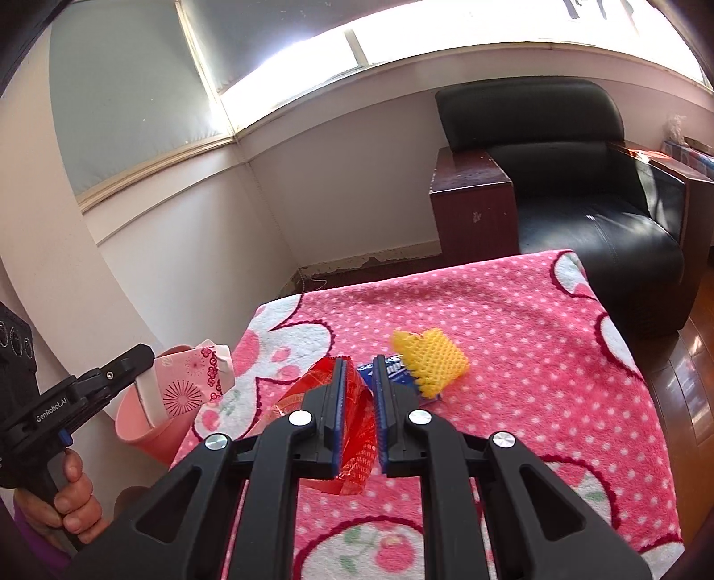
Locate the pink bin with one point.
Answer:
(150, 432)

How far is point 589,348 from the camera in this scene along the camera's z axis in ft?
0.626

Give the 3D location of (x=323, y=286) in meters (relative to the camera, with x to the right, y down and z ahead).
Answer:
(-0.196, -0.043, 1.556)

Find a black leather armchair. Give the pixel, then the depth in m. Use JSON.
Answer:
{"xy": [580, 192], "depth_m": 0.700}

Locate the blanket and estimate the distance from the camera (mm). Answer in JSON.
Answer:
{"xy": [512, 334], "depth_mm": 261}

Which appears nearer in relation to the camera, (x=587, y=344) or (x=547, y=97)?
(x=587, y=344)

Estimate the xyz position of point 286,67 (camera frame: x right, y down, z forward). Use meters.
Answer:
(-0.357, -1.132, 0.991)

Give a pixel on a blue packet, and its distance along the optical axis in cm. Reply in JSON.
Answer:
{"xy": [396, 371], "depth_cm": 22.3}

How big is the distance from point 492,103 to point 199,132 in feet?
4.250

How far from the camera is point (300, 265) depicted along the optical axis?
1.691 meters

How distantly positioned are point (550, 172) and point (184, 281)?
1.457 m

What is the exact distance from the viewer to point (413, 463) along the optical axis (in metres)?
0.067

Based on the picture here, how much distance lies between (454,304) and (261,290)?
1.219 meters

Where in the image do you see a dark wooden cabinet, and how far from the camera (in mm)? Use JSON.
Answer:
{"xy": [473, 201], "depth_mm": 507}

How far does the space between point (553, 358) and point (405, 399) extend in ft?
0.699

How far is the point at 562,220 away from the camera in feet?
1.984

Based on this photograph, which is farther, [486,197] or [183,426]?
[486,197]

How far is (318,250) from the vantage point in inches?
62.64

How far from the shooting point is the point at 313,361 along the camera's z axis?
0.341 m

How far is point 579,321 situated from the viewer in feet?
0.728

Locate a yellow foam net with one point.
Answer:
(433,362)

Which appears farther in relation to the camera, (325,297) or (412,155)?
(412,155)

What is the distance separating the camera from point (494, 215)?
50.7 centimetres
